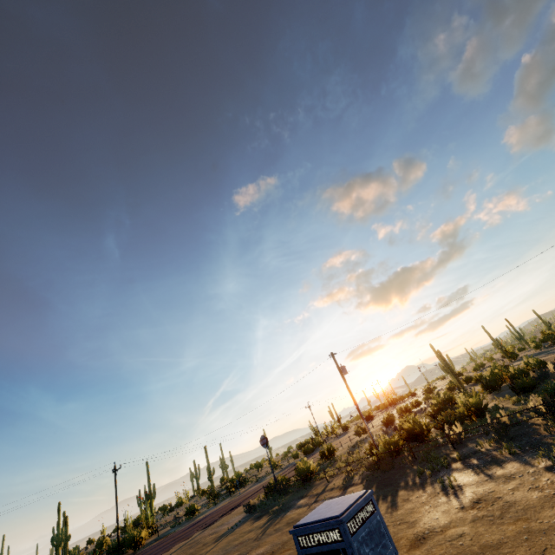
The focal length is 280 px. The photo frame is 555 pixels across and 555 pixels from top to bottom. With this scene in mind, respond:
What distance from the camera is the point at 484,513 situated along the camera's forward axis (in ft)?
27.3

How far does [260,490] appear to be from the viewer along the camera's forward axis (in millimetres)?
31094

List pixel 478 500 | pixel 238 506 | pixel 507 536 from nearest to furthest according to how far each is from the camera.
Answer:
pixel 507 536, pixel 478 500, pixel 238 506

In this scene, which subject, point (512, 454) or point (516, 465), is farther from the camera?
point (512, 454)

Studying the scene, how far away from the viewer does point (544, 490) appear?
8.16m

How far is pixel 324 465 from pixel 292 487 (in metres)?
6.42

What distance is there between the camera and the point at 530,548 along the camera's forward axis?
6.22 m

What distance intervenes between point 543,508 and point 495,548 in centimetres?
195

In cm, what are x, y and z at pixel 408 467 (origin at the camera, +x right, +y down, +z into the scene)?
(766, 1117, 1628)

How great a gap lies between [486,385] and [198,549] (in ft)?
97.1

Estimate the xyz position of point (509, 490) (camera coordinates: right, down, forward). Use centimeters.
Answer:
(754, 692, 902)

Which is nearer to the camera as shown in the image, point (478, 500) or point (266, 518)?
point (478, 500)

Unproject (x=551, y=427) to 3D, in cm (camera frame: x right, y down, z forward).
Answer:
(1238, 679, 1252)

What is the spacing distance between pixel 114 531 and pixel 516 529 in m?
107

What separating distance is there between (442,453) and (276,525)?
10.4 meters

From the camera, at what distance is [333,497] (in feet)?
54.5

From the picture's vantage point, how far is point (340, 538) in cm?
371

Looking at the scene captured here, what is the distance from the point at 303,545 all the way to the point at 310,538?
198 millimetres

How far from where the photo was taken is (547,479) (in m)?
8.68

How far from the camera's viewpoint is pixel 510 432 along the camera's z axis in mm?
14742

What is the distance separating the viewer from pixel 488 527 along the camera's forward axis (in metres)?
7.63

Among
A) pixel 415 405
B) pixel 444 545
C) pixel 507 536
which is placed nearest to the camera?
pixel 507 536

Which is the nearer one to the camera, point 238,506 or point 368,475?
point 368,475
